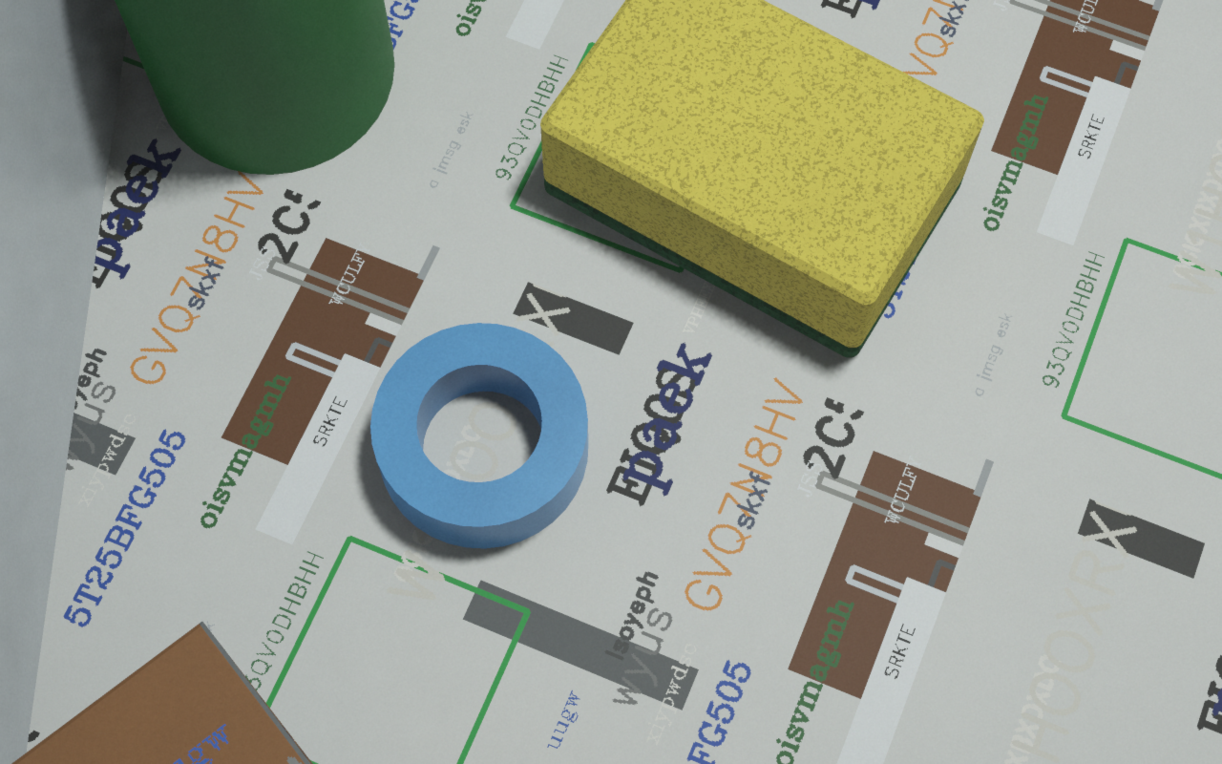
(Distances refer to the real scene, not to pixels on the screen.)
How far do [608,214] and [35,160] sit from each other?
15.0 cm

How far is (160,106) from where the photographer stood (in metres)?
0.541

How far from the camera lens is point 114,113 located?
54.5 centimetres

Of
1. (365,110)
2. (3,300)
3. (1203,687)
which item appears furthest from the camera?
(365,110)

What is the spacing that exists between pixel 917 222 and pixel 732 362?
0.208ft

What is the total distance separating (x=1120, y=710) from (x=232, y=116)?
0.275 meters

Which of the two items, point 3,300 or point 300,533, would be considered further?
point 300,533

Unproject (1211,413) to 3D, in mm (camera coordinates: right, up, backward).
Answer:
(160, -9, -514)

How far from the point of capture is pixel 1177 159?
542 mm

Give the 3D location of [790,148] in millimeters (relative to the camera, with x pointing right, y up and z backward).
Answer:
(46, 60, -500)

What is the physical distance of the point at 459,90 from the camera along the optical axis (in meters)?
0.550

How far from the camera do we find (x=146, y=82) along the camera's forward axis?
0.551 m

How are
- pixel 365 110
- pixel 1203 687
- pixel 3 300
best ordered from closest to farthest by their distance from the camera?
1. pixel 3 300
2. pixel 1203 687
3. pixel 365 110

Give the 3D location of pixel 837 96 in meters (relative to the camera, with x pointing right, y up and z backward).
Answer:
(0.059, 0.075, -0.506)

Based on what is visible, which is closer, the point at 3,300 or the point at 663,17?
the point at 3,300

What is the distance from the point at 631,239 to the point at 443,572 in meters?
0.106

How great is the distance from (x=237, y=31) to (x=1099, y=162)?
0.787 ft

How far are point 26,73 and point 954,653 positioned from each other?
0.888 ft

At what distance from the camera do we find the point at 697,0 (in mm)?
516

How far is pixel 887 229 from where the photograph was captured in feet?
1.612

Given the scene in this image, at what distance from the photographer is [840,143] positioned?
50.0 centimetres

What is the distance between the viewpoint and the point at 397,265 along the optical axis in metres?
0.530
